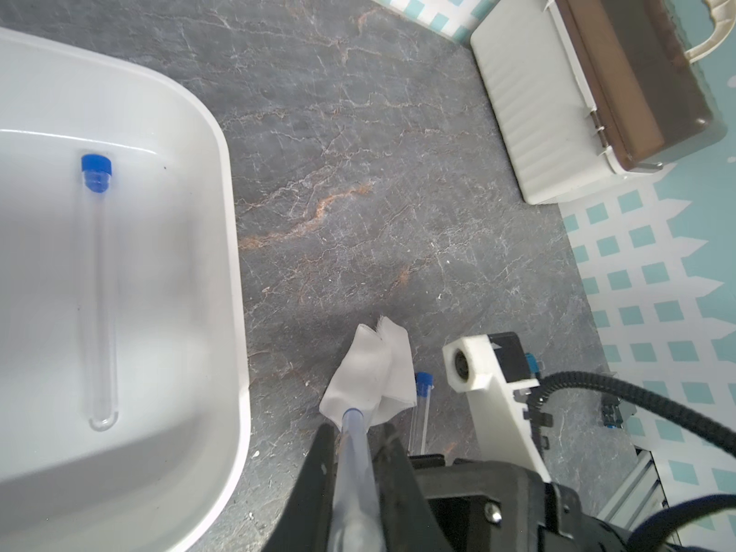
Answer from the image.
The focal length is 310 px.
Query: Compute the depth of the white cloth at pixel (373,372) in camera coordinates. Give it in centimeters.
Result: 28.2
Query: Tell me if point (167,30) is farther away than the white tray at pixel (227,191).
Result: Yes
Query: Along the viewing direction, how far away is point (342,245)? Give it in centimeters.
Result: 30.2
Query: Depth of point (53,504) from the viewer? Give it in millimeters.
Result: 157
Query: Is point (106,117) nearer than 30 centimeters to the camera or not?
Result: Yes
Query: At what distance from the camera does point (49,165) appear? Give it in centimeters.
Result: 18.4
